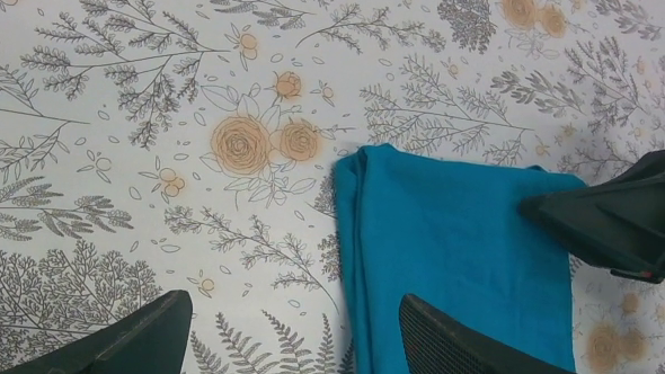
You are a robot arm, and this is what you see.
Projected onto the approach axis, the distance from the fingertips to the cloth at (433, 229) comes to 13.4 centimetres.
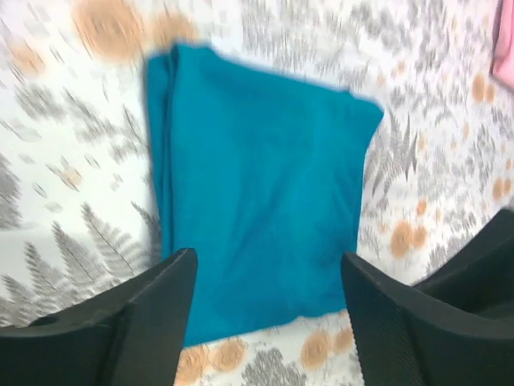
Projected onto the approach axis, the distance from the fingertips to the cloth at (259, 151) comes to 13.0 centimetres.
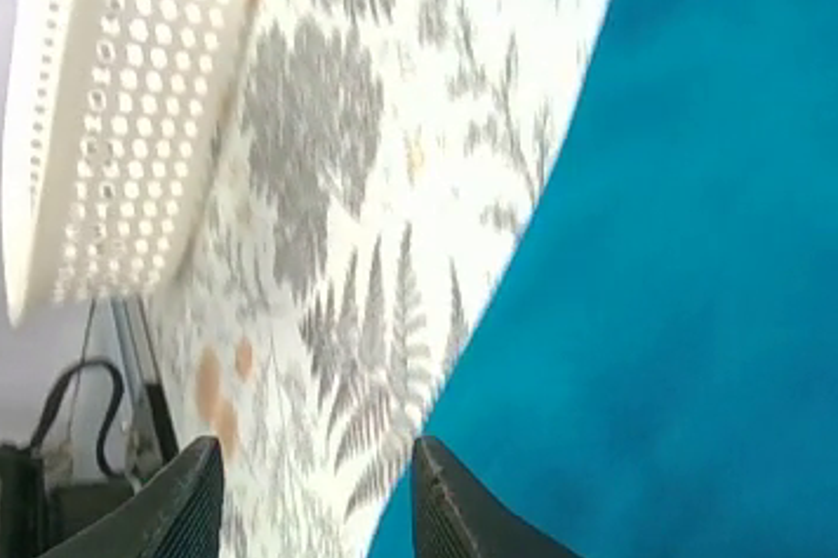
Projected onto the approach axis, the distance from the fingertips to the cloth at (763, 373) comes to 0.7 centimetres.
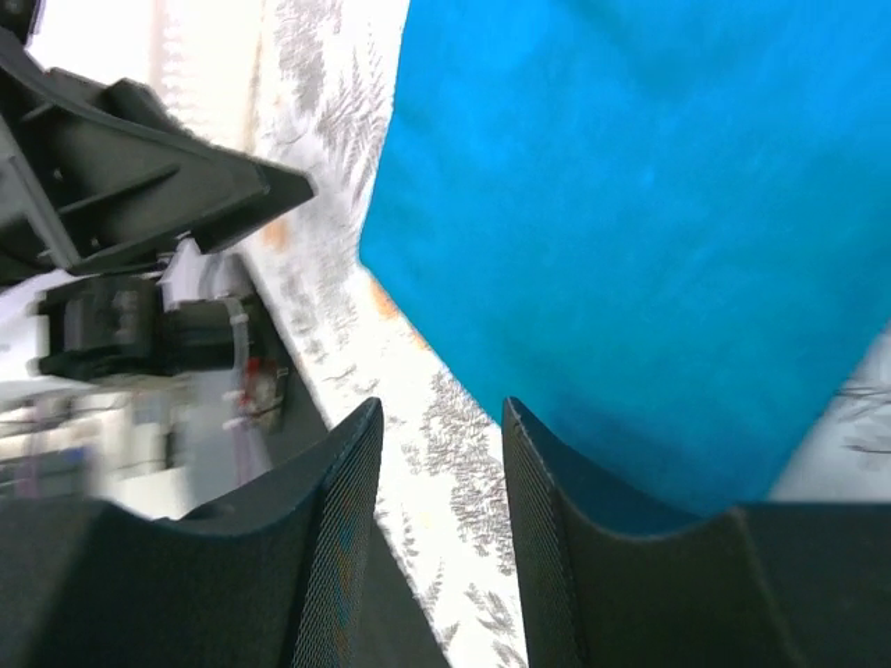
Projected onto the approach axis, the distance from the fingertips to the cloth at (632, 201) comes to 3.4 centimetres.
